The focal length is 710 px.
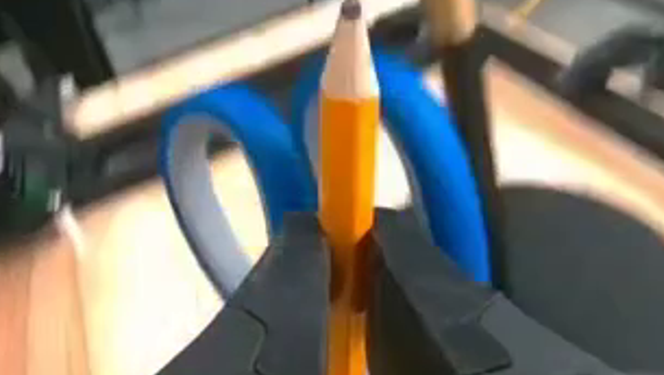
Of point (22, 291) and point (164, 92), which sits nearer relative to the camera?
point (22, 291)

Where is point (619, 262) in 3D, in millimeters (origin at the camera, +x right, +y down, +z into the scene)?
(115, 29, 300)

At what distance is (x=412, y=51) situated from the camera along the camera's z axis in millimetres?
525

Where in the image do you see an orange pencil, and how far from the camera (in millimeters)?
(347, 236), 97 millimeters

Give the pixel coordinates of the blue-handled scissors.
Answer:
(220, 195)

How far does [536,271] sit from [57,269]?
276 mm

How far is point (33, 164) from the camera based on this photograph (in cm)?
46.2

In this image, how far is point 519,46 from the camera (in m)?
0.492

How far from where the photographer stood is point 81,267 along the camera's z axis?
1.377ft

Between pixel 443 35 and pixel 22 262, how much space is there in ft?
1.056

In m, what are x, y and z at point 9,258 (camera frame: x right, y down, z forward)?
(-0.204, 0.045, 0.442)

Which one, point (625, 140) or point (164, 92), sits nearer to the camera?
point (625, 140)

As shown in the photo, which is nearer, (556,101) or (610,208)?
(610,208)

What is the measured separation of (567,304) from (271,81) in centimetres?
31.0

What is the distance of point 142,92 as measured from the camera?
1.933 feet

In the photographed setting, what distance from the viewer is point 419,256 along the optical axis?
0.090 meters

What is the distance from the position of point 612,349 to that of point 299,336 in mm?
229

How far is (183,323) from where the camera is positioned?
14.31 inches

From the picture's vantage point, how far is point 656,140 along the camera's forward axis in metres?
0.383
